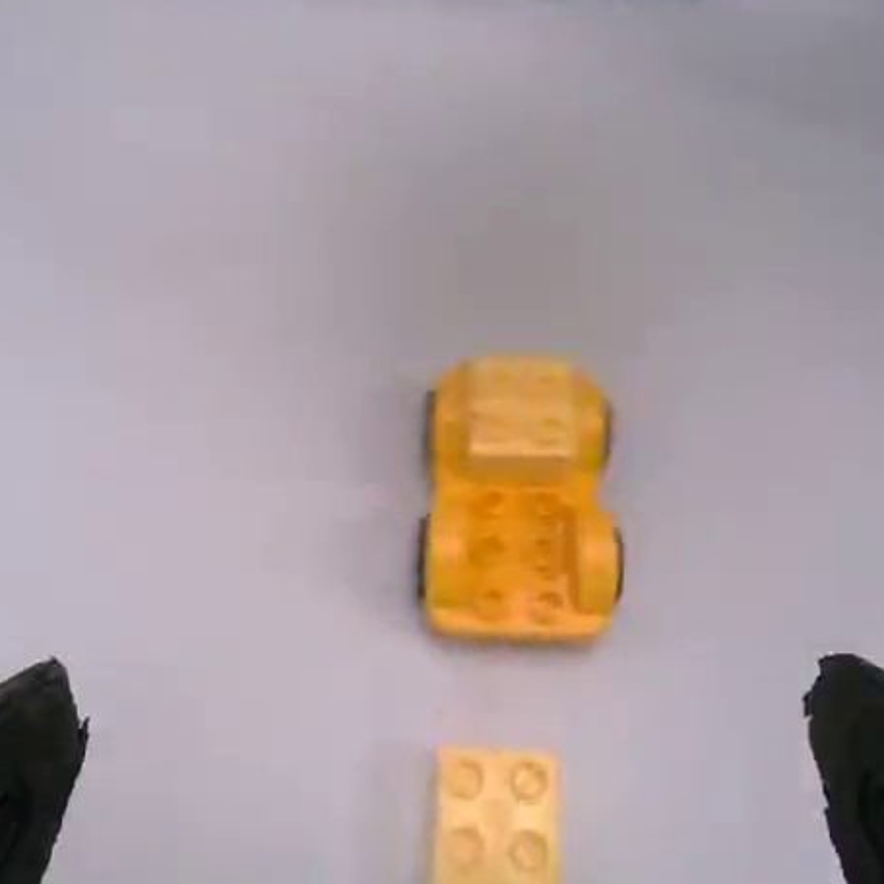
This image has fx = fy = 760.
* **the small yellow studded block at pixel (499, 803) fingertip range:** 117 mm
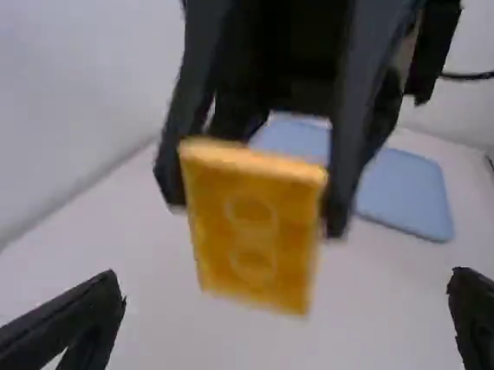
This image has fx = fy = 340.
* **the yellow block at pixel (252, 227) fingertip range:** 28 mm
